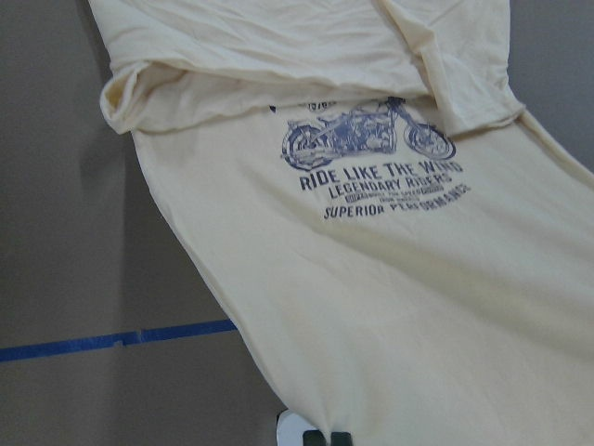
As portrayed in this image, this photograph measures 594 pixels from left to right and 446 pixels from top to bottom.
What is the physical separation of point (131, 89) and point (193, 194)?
0.306ft

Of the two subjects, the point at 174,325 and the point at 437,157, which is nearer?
the point at 174,325

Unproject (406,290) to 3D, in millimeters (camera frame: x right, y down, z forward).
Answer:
(95, 56, 376)

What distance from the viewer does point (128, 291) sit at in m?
0.356

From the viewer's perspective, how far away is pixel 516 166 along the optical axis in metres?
0.459

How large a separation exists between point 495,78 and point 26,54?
45.7cm

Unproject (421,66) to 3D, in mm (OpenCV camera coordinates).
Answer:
(128, -163, 443)

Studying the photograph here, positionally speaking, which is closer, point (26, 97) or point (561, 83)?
point (26, 97)

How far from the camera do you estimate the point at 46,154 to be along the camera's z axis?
346 mm

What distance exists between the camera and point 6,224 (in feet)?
1.093

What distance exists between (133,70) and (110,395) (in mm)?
255

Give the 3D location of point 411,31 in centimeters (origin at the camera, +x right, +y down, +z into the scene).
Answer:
(11.7, -20.0, 44.3)

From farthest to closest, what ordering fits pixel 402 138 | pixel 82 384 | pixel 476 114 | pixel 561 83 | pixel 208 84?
pixel 561 83, pixel 476 114, pixel 402 138, pixel 208 84, pixel 82 384

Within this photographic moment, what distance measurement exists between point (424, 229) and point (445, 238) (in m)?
0.021

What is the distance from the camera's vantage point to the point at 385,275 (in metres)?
0.376

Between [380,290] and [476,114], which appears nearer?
[380,290]

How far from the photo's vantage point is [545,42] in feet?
1.712

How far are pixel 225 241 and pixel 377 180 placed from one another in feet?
0.529

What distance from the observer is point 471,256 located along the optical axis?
39.5 cm

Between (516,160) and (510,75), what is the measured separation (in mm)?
107

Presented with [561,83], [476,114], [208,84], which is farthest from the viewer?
[561,83]

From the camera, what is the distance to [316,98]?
399mm

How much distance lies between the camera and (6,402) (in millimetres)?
322
